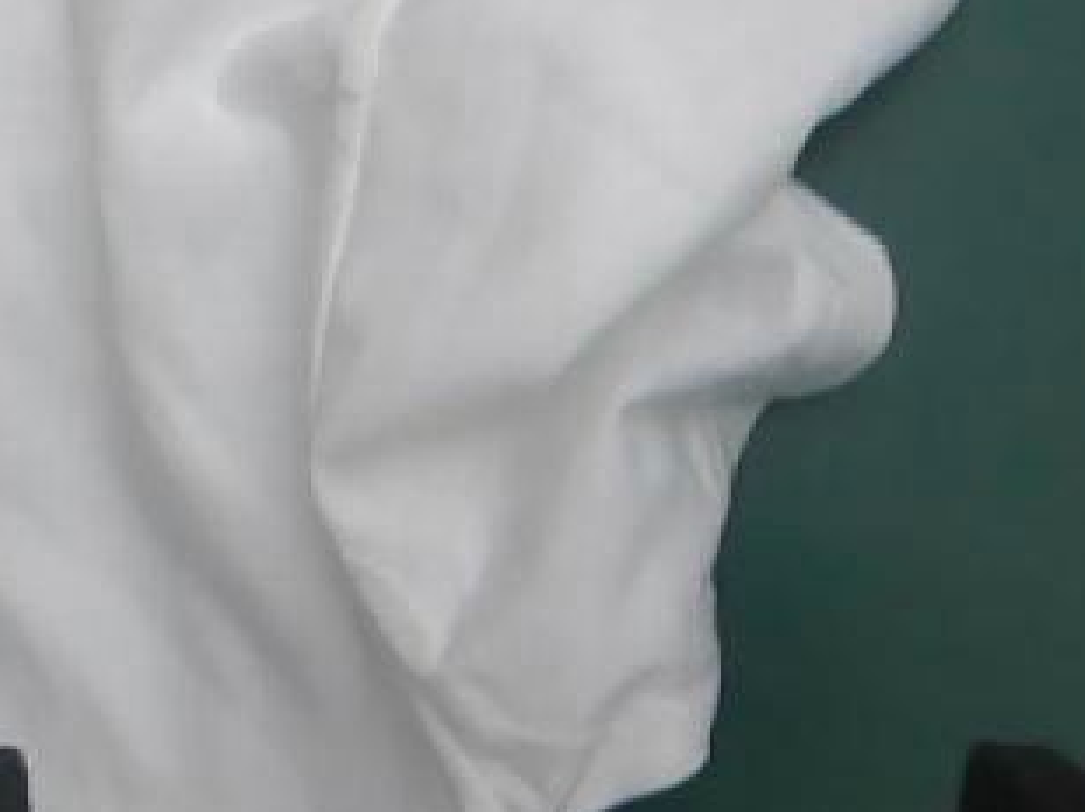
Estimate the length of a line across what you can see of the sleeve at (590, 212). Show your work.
Real size ≈ 9.5 cm
Edge pixels: (356, 148), (889, 294)
Apparent size = sqrt((889 - 356)^2 + (294 - 148)^2) = 553 px
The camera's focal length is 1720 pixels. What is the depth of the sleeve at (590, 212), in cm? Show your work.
Depth = focal length * real size / apparent size = 1720 * 9.5 / 553 = 29.5 cm
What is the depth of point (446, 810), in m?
0.28
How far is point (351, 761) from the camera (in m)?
0.29
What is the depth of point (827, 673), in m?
0.29
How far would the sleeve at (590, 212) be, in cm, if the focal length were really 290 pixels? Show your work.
Depth = focal length * real size / apparent size = 290 * 9.5 / 553 = 5.0 cm
